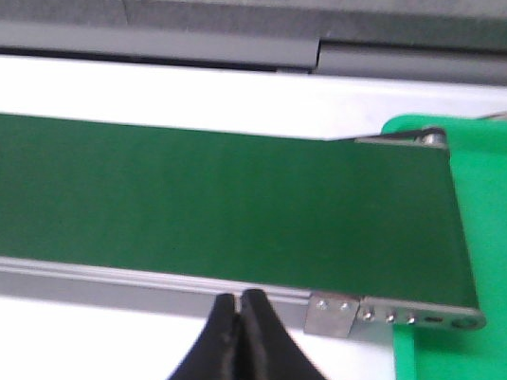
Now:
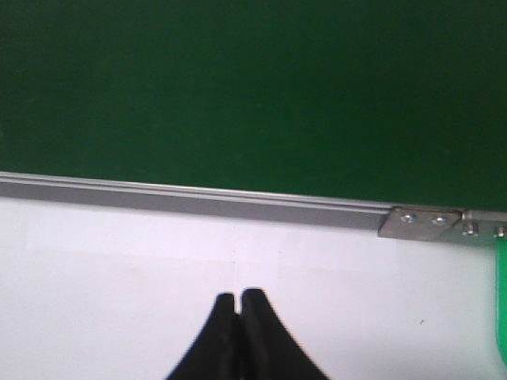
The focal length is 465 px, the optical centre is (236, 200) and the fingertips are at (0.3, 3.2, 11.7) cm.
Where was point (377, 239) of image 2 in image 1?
[305, 336]
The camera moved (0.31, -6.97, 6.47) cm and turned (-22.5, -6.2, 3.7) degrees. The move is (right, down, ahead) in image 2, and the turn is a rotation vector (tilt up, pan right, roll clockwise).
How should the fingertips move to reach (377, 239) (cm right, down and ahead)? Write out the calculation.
In image 1: (305, 336)
Lens distortion: small
Corrected for the turn = (305, 336) rotated by (22.5, 6.2, -3.7) degrees = (358, 144)
Shift in y = 144 - 239 = -95 px
Pixels from centre = 144 - 200 = -56 px
Depth = (focal length * move down - pixels from centre * move ahead) / shift = (465 * (-6.97) - (-56) * 6.47) / (-95) = (-3241.05 - (-362.32)) / (-95) = -2878.73 / (-95) = 30.3 cm
Right of the camera = (x - centre x) * depth / focal length = (377 - 236) * 30.3 / 465 = 9.2 cm
Down from the camera = (y - centre y) * depth / focal length = (239 - 200) * 30.3 / 465 = 2.5 cm
Offset = (right, down, depth) - fingertips = (9.2, 2.5, 30.3) - (0.3, 3.2, 11.7) = (8.9, -0.7, 18.6) cm
Between the fingers? no
